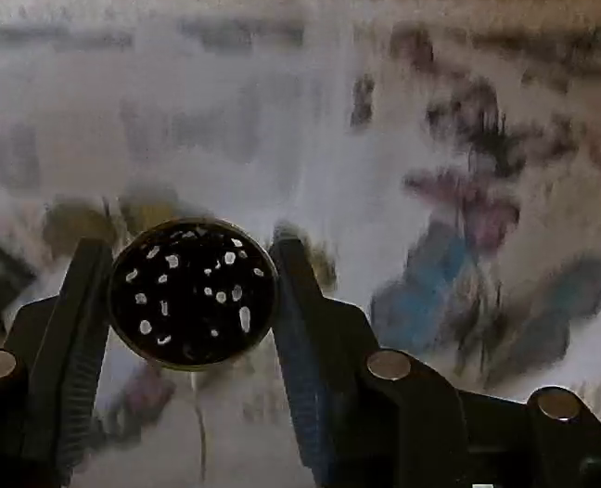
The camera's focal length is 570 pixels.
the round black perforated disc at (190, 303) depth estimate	11 centimeters
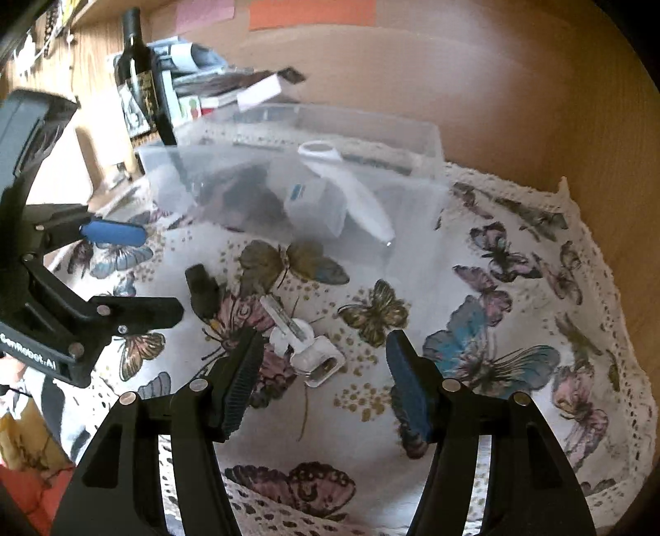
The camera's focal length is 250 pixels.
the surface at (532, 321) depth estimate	14 centimeters
